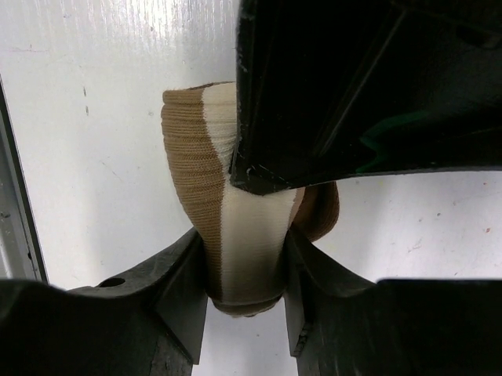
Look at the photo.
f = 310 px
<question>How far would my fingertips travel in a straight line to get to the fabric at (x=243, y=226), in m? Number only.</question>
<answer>0.041</answer>
